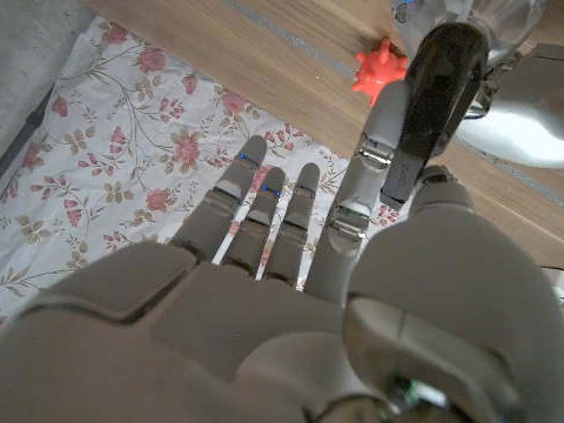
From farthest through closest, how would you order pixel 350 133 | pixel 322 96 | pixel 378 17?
1. pixel 350 133
2. pixel 322 96
3. pixel 378 17

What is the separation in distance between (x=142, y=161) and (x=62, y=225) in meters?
0.211

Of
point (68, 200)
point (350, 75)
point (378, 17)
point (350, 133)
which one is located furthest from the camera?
point (68, 200)

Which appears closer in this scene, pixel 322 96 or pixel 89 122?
pixel 322 96

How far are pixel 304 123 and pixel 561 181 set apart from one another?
45.7 centimetres

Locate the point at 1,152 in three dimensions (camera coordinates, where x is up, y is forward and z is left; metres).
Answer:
(0.119, 0.626, 0.611)

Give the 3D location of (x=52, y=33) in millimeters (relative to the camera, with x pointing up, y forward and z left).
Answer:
(366, 637, 509)

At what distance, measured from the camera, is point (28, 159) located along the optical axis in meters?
0.609

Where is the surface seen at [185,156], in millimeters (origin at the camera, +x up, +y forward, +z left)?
(118, 641, 226)

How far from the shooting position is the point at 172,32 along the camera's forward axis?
0.544 meters

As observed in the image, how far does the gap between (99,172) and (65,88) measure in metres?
0.181

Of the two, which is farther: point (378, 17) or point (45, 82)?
point (45, 82)

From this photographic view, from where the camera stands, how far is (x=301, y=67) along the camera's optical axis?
1.432ft

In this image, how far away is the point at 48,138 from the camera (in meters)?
0.613

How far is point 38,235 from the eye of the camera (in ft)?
1.986

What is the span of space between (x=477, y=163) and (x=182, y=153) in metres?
0.606

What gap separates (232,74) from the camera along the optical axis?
0.570 meters

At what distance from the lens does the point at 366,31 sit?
31.8 centimetres

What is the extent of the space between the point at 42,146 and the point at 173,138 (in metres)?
0.264

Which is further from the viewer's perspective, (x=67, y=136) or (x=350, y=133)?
(x=67, y=136)

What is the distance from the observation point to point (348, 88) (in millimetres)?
424

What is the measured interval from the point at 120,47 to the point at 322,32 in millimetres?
524

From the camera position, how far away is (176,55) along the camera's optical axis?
619 millimetres
